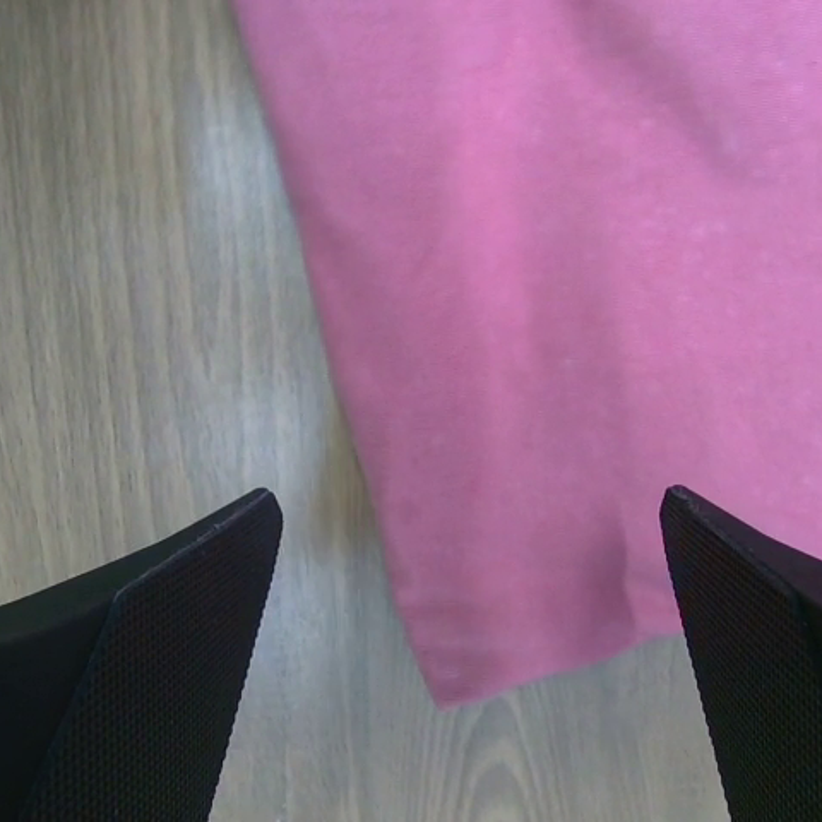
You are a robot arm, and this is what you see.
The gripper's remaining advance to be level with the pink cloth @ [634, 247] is 7.8 cm.
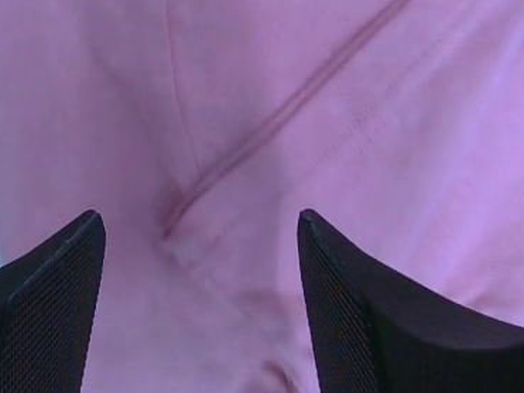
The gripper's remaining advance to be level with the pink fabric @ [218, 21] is 6.7 cm.
